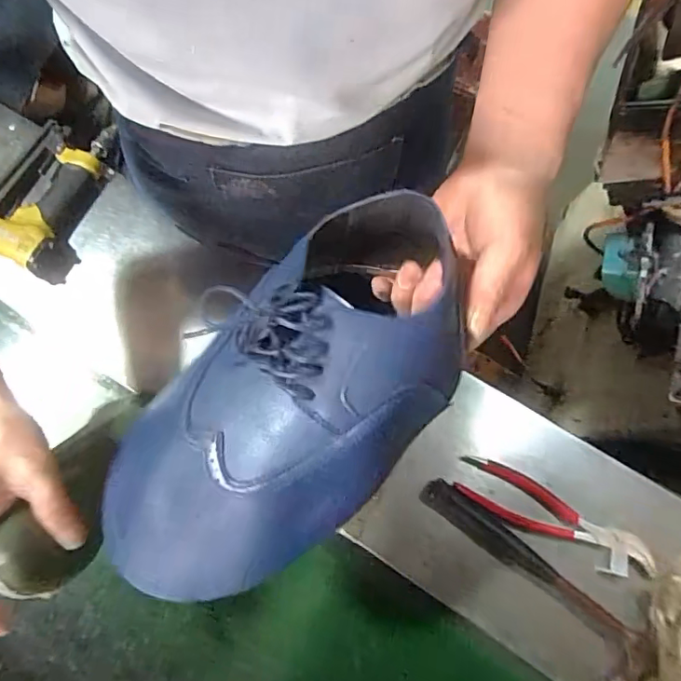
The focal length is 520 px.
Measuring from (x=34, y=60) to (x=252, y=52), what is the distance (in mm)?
770

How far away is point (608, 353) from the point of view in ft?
3.365

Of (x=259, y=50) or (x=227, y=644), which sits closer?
(x=259, y=50)

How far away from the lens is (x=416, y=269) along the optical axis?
340 mm

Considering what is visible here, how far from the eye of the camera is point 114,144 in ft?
2.110

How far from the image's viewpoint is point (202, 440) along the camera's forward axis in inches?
11.64

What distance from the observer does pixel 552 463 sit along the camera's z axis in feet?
2.198

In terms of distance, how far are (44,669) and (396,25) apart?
0.658 m

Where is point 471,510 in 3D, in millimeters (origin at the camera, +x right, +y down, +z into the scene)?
(124, 170, 605)

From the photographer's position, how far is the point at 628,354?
98.0cm

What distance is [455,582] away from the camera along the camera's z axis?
1.969 feet

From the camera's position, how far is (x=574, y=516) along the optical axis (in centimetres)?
61.7

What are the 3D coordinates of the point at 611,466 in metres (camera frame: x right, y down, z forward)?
(0.283, 0.130, 0.663)

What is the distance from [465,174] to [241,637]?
513 millimetres

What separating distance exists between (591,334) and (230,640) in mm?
827

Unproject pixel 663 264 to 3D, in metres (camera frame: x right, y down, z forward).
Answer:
(0.428, -0.116, 0.809)

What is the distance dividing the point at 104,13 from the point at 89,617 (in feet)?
1.871

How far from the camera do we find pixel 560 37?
0.354 metres

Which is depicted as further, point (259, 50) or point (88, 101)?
point (88, 101)

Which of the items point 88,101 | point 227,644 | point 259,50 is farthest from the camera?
point 88,101

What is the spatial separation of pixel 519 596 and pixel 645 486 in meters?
0.182

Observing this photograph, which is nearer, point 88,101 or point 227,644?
point 227,644

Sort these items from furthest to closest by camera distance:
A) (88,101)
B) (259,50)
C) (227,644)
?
(88,101) → (227,644) → (259,50)
